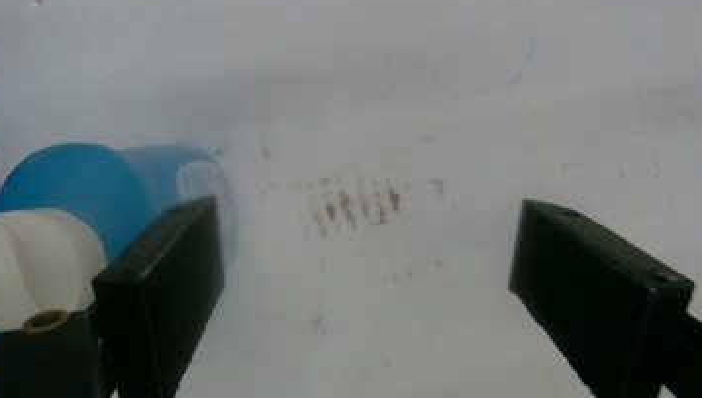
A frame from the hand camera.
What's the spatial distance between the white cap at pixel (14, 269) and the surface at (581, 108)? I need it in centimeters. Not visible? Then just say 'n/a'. 33.4cm
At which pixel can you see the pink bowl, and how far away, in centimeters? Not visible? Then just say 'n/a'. n/a
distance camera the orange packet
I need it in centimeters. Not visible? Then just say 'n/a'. n/a
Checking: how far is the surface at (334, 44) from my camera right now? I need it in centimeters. 28.8cm
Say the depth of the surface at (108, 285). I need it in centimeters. 6.6cm
